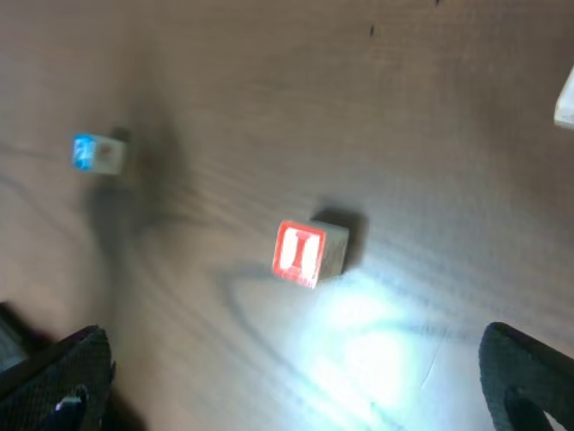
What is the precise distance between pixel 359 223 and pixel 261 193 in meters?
0.075

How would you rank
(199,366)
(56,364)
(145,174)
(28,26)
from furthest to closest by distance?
(28,26) > (145,174) > (199,366) > (56,364)

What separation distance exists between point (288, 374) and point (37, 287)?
34.8cm

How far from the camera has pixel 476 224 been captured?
0.634ft

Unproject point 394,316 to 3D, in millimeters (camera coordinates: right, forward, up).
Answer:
(60, 217, -57)

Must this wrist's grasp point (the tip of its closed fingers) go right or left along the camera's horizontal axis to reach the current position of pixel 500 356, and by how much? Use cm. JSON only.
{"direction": "right", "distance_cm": 4.7}

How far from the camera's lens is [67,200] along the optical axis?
1.351 ft

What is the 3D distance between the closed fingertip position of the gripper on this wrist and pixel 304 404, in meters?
0.177

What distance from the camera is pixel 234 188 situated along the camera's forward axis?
0.282 meters

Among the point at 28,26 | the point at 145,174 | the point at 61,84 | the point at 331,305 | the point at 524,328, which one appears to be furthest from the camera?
the point at 28,26

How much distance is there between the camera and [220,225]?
0.290m

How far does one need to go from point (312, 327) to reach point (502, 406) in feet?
0.552

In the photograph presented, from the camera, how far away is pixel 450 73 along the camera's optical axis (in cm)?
20.0

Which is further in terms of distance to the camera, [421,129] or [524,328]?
[421,129]

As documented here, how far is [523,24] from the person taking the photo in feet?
0.596

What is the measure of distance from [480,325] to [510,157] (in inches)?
3.29

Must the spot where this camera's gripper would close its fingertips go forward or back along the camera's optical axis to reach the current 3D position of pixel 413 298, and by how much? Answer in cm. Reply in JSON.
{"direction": "forward", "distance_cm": 11.6}

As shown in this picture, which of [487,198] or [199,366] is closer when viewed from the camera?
[487,198]

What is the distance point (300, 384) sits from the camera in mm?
250

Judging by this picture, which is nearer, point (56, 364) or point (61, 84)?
point (56, 364)

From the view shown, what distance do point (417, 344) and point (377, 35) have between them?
0.175m

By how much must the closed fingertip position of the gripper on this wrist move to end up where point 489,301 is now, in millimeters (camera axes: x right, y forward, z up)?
(100, 95, -8)

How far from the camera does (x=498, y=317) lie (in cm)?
18.8

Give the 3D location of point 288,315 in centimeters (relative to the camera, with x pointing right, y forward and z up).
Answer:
(0.1, 25.6, -6.6)

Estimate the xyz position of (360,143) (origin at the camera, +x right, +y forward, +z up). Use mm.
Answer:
(43, 228, 43)

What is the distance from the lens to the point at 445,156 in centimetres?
20.2

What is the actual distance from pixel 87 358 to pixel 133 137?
297mm
